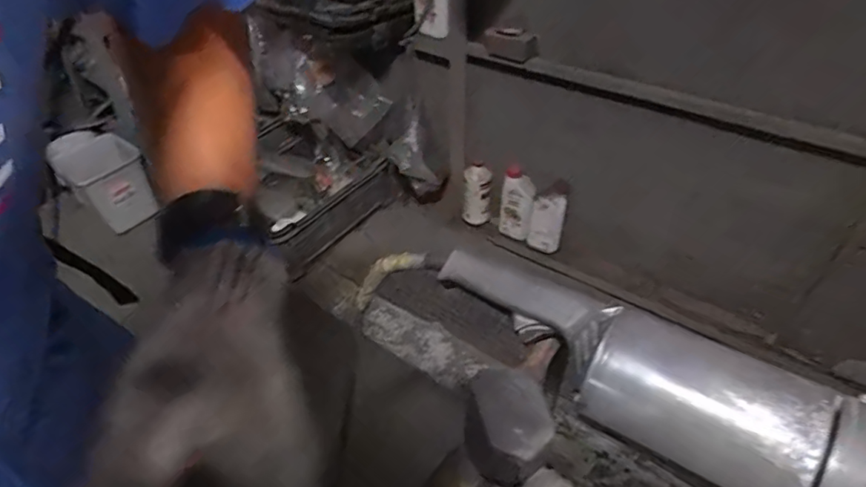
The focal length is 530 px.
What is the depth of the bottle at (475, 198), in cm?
166.0
